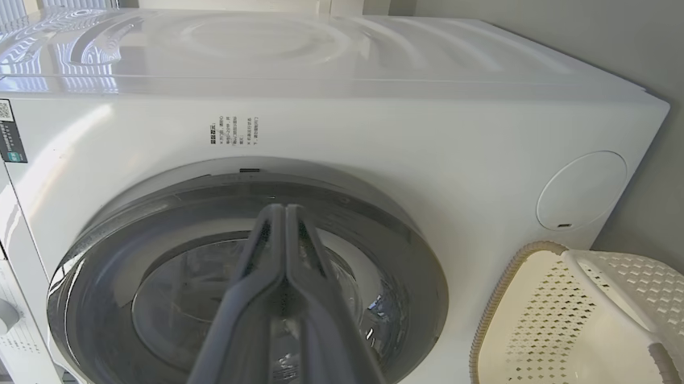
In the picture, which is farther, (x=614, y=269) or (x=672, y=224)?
(x=672, y=224)

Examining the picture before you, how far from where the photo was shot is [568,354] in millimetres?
599

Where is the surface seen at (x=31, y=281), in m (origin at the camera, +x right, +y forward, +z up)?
(-0.352, 0.403, -0.106)

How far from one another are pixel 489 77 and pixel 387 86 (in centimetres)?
11.5

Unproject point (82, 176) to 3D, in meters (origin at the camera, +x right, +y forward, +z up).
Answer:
(-0.248, 0.343, 0.012)

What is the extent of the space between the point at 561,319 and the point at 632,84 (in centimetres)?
30.2

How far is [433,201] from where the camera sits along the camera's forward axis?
44.5cm

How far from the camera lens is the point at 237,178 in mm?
334

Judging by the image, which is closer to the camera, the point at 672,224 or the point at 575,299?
the point at 672,224

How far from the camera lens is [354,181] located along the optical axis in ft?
1.241

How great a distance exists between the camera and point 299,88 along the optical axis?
34.9 cm

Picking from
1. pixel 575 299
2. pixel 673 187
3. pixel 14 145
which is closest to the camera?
pixel 14 145

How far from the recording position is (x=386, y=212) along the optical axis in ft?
1.230

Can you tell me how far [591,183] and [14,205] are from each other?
0.607m

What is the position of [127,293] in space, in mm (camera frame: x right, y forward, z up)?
(-242, 425, -118)

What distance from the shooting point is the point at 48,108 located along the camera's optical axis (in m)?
0.297

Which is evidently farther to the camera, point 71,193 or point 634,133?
point 634,133

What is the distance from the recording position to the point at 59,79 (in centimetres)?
31.4

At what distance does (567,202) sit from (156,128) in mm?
444

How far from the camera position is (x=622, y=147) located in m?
0.449

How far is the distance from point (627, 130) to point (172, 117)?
44.8 centimetres

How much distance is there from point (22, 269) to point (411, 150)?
441 mm

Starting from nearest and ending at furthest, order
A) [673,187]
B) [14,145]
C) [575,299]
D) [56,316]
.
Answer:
[14,145] < [56,316] < [673,187] < [575,299]
